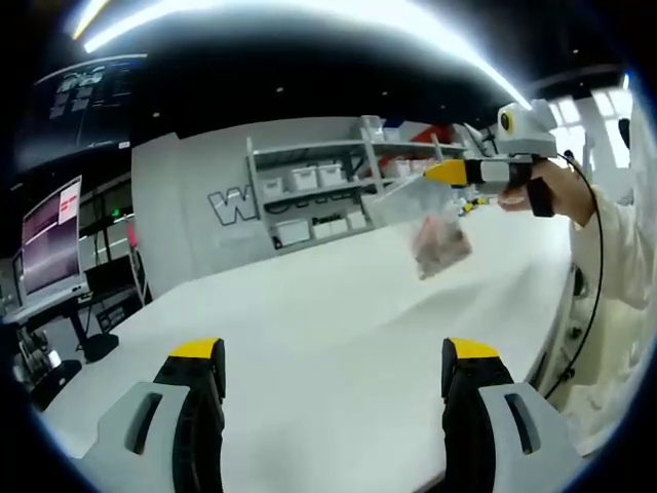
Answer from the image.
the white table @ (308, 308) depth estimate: 322mm
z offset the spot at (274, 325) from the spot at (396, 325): 69mm
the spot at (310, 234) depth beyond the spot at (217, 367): 2705mm
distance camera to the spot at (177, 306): 490mm
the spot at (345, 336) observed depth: 217mm
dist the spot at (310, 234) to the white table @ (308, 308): 2489mm
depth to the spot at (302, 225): 2687mm
